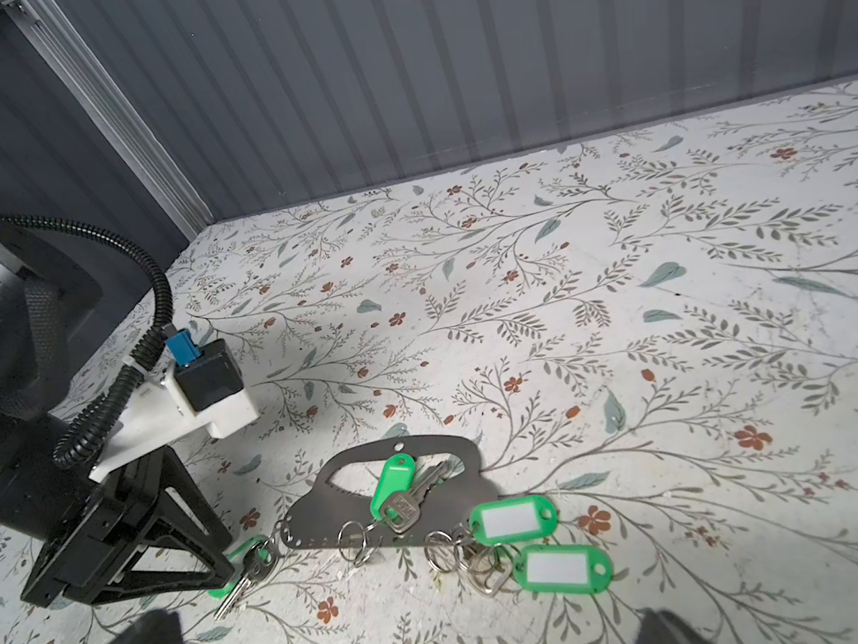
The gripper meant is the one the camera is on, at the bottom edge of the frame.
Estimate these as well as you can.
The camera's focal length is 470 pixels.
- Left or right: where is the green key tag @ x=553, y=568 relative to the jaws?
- right
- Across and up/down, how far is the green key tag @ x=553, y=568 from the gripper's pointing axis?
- 7.6 cm right and 10.7 cm down
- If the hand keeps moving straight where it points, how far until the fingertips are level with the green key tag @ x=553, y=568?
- approx. 10.9 cm
